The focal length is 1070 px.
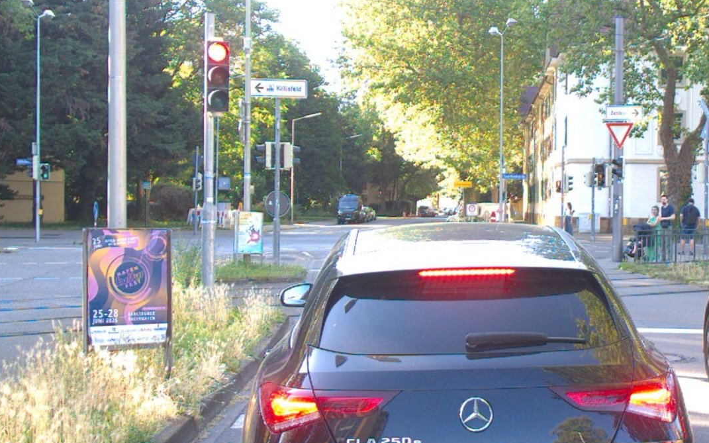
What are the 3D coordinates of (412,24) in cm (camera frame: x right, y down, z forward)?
(336, -1093, 6202)

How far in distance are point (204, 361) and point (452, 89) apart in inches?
2174

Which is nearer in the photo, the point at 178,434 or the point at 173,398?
the point at 178,434

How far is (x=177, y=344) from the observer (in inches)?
404

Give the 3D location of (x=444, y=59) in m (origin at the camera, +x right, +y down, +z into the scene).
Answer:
(5.18, -8.88, 61.05)

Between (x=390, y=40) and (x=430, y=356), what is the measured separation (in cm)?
5847

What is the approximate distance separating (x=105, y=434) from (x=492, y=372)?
313 cm

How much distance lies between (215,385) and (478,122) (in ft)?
180

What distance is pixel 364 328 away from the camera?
12.7ft

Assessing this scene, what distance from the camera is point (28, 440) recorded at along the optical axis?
20.1 ft

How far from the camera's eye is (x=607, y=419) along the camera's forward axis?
11.6 ft

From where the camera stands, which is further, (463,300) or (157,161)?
(157,161)

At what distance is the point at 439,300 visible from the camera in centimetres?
393

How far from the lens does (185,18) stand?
63.5 meters

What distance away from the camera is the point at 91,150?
57.7 meters

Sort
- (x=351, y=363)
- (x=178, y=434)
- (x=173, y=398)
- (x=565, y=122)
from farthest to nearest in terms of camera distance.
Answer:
(x=565, y=122) > (x=173, y=398) > (x=178, y=434) > (x=351, y=363)

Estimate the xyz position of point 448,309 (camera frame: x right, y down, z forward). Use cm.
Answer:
(34, 31, 392)

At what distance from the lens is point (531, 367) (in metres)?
3.69

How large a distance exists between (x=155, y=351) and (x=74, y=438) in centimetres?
338

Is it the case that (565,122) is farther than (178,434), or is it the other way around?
(565,122)

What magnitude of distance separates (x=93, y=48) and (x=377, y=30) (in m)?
17.1

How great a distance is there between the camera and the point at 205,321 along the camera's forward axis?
11.4 metres

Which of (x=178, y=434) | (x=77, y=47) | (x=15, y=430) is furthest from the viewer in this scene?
(x=77, y=47)
